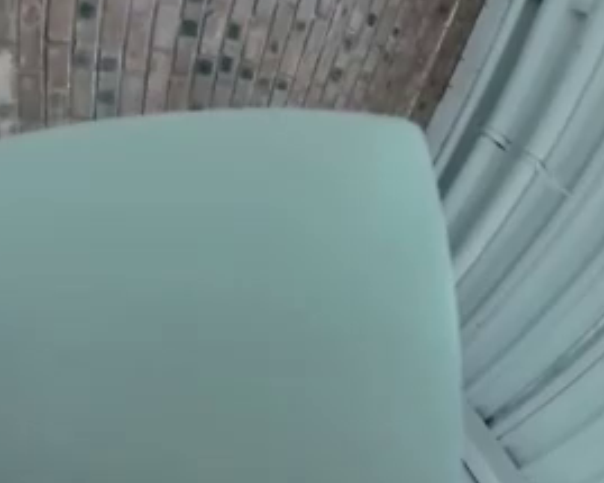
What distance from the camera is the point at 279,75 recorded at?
961mm

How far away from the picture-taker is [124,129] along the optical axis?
5.5cm

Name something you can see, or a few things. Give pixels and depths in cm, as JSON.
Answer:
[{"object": "board", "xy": [187, 398], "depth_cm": 4.6}]

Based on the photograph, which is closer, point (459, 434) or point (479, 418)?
point (459, 434)

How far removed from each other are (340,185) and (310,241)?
0.48 inches

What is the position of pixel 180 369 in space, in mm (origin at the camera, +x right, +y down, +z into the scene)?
(-18, 19, 46)

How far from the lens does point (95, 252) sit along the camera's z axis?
0.047 meters

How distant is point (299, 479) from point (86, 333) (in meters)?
0.043

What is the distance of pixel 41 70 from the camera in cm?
59.5

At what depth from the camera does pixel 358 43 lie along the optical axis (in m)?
1.043

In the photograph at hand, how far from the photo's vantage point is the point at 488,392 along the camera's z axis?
154.6 centimetres

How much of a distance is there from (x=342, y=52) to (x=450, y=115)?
562mm

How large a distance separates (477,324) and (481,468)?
0.668 metres

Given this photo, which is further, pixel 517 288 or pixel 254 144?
pixel 517 288

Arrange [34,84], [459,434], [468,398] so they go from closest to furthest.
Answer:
[459,434], [34,84], [468,398]

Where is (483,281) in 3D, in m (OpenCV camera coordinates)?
(0.871, 0.154, 1.624)

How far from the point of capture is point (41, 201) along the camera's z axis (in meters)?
0.047

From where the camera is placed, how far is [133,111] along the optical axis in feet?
2.537
